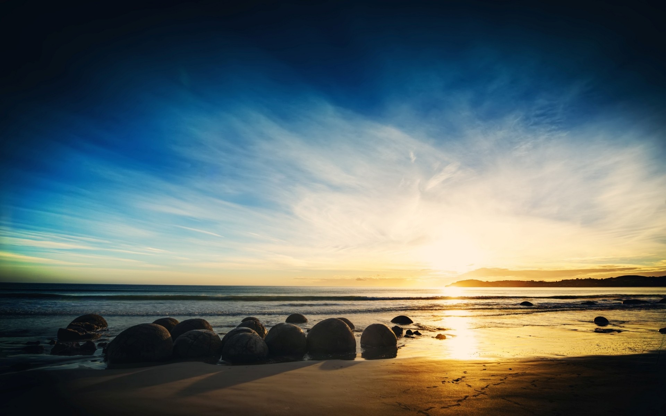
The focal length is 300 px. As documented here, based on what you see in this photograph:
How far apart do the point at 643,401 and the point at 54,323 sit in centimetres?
2459

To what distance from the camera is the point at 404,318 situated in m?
19.4

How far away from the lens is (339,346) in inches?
419

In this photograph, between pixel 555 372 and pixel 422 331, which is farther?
pixel 422 331

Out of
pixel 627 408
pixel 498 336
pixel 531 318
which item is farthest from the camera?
pixel 531 318

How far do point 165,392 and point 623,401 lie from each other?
864cm

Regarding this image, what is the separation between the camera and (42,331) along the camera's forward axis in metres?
14.5

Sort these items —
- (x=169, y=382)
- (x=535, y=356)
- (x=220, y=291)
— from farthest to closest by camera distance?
1. (x=220, y=291)
2. (x=535, y=356)
3. (x=169, y=382)

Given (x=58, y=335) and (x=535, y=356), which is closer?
(x=535, y=356)

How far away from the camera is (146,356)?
29.0ft

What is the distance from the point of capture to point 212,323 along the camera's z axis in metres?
17.5

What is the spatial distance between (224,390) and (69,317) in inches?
825

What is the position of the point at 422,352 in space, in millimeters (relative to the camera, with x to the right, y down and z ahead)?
(3157, 5106, 10609)

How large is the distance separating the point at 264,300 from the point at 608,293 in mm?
73399

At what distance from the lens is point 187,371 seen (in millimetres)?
7578

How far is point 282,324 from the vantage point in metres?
10.8

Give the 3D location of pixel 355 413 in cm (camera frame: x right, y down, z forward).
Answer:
(37, 339, 495)

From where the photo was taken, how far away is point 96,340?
12.4 metres

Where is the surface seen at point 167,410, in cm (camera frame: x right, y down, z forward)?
(-278, 341, 504)

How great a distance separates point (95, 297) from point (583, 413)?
55700 millimetres

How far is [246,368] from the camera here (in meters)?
7.98

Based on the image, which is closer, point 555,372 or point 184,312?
point 555,372

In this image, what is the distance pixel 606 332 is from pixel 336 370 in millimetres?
15041
